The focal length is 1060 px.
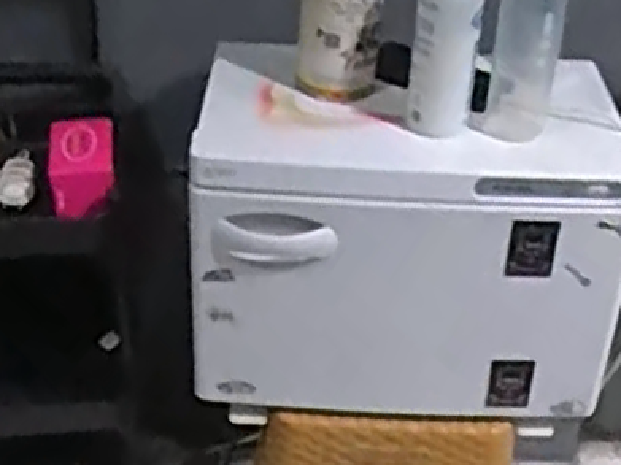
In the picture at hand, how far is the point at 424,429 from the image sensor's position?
1205mm

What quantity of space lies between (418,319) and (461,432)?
0.169 meters

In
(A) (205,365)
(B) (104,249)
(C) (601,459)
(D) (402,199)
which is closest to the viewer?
(D) (402,199)

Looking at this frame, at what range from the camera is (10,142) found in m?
1.313

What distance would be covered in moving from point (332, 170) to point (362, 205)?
0.045 metres

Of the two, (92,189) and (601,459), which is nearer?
(92,189)

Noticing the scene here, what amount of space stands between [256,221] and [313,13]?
9.41 inches

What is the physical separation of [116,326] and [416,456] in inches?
17.89

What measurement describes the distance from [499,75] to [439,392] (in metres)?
0.355

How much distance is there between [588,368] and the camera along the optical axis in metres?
1.154

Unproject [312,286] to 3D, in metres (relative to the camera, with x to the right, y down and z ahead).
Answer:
(0.002, 0.056, 1.104)

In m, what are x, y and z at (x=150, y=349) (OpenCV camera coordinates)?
(-0.225, 0.165, 1.492)

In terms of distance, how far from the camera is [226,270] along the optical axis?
109.4 centimetres

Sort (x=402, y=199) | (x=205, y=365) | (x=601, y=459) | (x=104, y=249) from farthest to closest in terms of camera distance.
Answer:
1. (x=601, y=459)
2. (x=104, y=249)
3. (x=205, y=365)
4. (x=402, y=199)

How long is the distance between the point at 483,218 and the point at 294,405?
31.9 cm

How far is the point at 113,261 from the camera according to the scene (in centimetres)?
139.2

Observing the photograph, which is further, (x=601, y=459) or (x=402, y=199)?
(x=601, y=459)

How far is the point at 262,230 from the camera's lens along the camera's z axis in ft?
3.535

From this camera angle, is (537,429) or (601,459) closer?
(537,429)

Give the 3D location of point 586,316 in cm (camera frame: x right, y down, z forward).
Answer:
(29.2, 8.9, 111.7)

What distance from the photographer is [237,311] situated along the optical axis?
3.694ft

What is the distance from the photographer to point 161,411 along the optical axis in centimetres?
154.4

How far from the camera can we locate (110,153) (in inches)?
49.91
